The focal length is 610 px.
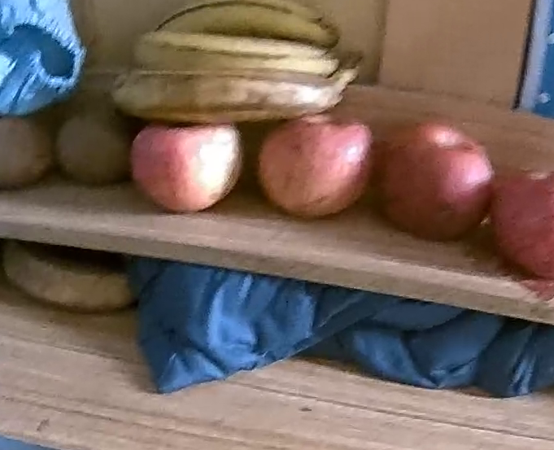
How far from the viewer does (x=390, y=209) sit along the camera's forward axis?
1.133ft

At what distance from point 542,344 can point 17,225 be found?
31.8 cm

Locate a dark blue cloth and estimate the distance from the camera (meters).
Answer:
(377, 340), 0.333 meters

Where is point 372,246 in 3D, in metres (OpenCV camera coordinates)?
(0.052, 0.011, 0.336)

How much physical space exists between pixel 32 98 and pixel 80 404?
20.7cm

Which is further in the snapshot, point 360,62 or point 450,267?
point 360,62

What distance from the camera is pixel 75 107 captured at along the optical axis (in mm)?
401

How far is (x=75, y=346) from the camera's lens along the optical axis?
351 mm

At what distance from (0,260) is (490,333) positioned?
0.353 meters

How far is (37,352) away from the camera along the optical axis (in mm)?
343

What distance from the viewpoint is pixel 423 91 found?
0.380 meters

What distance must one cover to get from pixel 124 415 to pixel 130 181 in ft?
0.539

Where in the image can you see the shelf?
(377,283)

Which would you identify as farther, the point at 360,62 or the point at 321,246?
the point at 360,62

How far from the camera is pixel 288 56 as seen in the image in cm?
35.3

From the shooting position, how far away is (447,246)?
0.337 meters

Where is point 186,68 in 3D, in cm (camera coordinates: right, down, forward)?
(-5.2, -9.3, 34.8)

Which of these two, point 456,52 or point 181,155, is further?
point 456,52

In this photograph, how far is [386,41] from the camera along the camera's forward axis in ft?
1.236
